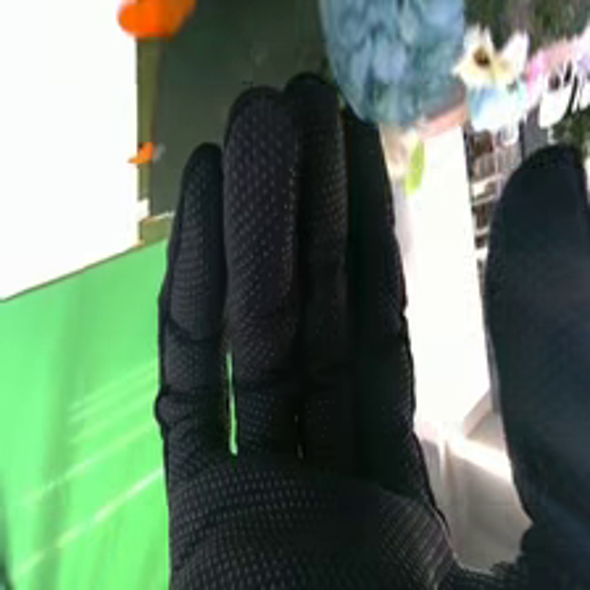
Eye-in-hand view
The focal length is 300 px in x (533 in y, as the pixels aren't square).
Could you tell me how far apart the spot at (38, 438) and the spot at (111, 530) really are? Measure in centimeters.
28.4 centimeters
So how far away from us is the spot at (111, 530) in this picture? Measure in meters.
1.020 meters
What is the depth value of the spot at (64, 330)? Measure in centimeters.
96.3 centimeters
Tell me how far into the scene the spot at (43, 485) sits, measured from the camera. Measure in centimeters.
92.0 centimeters
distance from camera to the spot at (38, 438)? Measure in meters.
0.917 meters
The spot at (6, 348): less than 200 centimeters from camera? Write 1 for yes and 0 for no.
1
